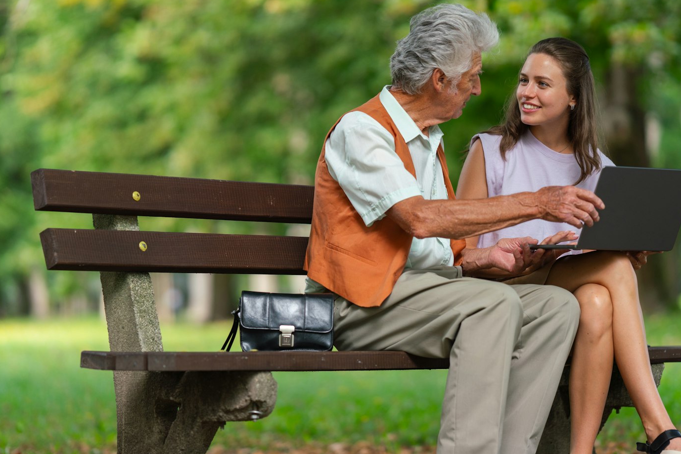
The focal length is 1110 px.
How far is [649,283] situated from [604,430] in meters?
11.2

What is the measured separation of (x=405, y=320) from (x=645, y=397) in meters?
0.88

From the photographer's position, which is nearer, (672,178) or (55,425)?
(672,178)

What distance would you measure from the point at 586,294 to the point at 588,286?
41 millimetres

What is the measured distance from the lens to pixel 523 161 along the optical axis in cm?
437

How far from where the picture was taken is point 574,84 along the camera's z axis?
14.0ft

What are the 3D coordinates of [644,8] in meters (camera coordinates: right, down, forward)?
(3.45, -2.48, 12.47)

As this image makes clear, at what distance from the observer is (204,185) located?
401cm

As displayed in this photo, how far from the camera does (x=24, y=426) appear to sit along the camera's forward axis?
6941 millimetres

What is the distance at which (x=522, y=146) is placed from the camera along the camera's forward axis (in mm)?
4405

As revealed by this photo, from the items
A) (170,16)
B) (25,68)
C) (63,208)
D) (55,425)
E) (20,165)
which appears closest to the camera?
(63,208)

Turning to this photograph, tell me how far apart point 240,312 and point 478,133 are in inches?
53.5

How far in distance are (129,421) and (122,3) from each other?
54.9ft

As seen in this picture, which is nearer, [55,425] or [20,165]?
[55,425]

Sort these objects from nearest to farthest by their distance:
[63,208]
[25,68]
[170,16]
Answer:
1. [63,208]
2. [170,16]
3. [25,68]

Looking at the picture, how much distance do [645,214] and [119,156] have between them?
649 inches

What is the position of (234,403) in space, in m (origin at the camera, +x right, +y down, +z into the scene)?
(-0.31, 0.52, 3.31)

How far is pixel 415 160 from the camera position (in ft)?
12.7

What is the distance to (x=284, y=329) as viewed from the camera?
3588 millimetres

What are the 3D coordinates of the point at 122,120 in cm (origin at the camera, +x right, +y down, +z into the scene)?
(-385, -189, 1976)

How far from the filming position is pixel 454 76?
12.7 feet

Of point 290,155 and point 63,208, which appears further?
point 290,155

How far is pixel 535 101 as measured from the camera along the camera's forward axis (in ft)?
13.9
